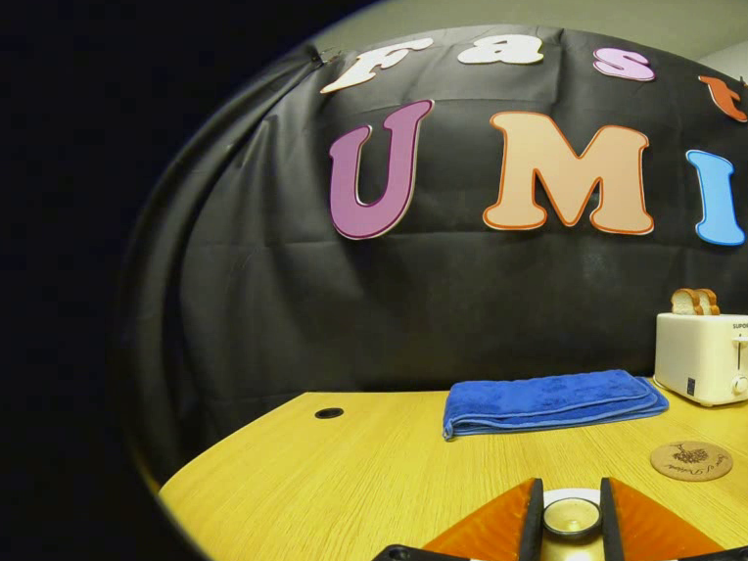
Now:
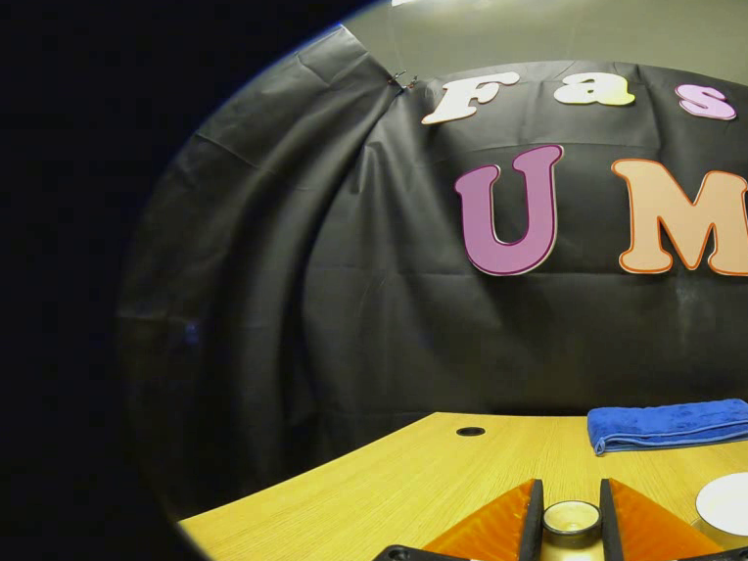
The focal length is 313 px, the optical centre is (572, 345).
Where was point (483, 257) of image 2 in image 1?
[344, 221]
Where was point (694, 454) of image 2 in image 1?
[556, 439]
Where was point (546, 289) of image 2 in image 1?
[404, 251]
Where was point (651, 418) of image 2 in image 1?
[518, 393]
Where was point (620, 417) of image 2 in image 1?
[481, 393]
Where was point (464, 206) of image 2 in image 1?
[334, 169]
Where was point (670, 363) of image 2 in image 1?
[542, 331]
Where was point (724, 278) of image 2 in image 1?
[609, 236]
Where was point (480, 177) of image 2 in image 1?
[352, 139]
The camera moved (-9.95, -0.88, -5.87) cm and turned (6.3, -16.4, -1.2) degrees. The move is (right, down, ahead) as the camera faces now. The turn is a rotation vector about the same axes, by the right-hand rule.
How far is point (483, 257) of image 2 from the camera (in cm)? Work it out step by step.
Same point in image 1: (344, 221)
Lens distortion: too large to triangulate
Depth by eye ≈ 64.4 cm
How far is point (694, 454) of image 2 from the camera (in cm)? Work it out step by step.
Same point in image 1: (556, 439)
Lens distortion: too large to triangulate
Depth by eye ≈ 42.5 cm
